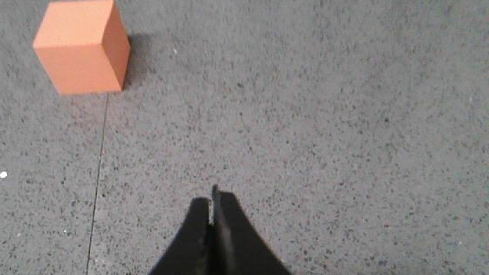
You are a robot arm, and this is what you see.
Query: Jaw opening for the orange cube at pixel [81, 43]?
Options: 9 centimetres | 16 centimetres
Result: 9 centimetres
Query: What distance is the orange cube at pixel [81, 43] from the camera at?
Options: 36 centimetres | 14 centimetres | 22 centimetres
Result: 36 centimetres
